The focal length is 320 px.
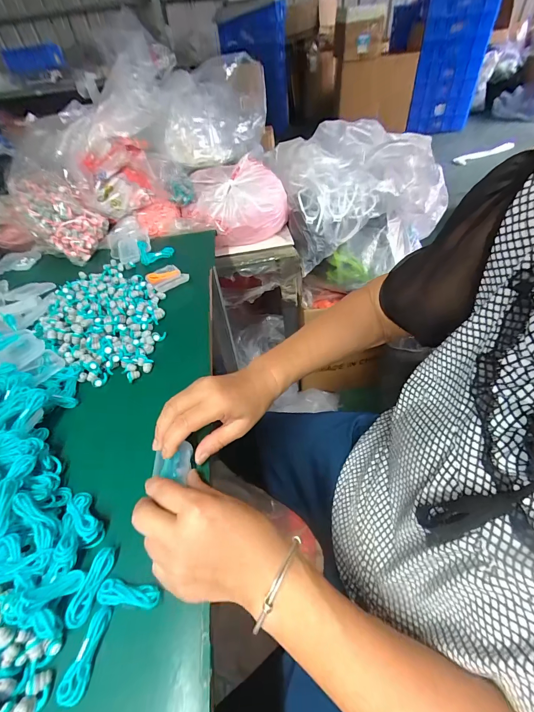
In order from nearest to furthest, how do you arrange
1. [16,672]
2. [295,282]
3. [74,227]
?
1. [16,672]
2. [74,227]
3. [295,282]

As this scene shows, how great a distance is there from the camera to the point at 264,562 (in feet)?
0.744

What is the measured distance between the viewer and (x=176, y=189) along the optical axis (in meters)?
0.745

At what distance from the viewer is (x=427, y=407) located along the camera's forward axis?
11.16 inches

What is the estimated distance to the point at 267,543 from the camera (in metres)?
0.234

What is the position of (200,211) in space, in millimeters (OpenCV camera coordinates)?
(-145, -317, 697)

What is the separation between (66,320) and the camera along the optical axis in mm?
466

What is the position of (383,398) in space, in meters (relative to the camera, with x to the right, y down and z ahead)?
(0.435, 0.160, 1.190)

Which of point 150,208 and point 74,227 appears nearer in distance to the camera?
point 74,227

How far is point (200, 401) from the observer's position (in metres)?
0.306

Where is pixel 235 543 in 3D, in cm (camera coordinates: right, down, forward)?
(-2.3, 13.4, 22.7)

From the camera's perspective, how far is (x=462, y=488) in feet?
0.744

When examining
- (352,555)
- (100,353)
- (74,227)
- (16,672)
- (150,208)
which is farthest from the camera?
(150,208)

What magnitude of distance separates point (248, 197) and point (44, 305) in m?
0.449

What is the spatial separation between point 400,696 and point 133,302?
0.503 meters

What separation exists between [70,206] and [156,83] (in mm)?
470

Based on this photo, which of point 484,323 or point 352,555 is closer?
point 484,323

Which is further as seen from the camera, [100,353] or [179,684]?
[100,353]

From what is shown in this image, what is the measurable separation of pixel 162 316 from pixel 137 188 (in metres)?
0.356

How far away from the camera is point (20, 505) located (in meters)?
0.273

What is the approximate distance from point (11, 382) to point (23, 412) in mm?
50

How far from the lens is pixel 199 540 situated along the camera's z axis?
8.96 inches

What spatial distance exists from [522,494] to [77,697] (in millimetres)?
316
